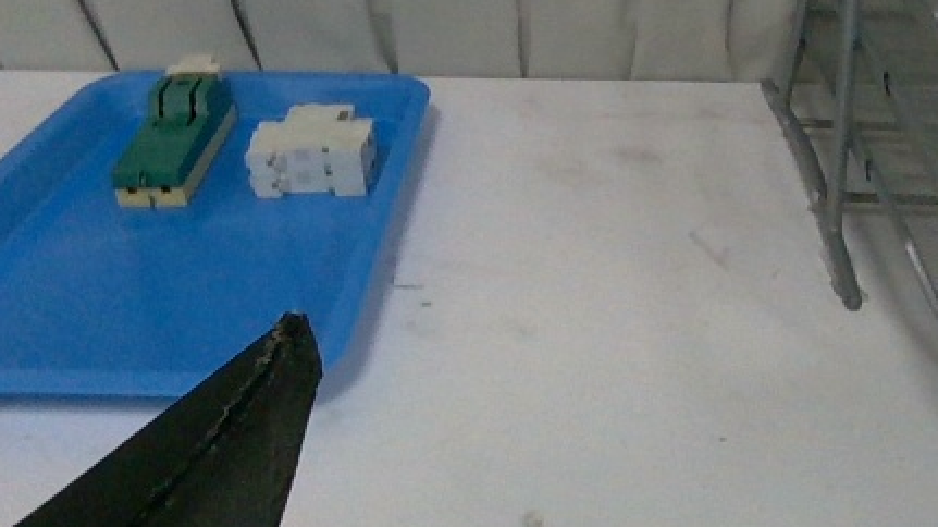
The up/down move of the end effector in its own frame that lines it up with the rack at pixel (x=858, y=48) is 13.6 centimeters down.
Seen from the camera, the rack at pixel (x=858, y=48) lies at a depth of 51.2 centimeters.
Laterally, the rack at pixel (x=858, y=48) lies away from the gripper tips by 16.0 centimeters right.
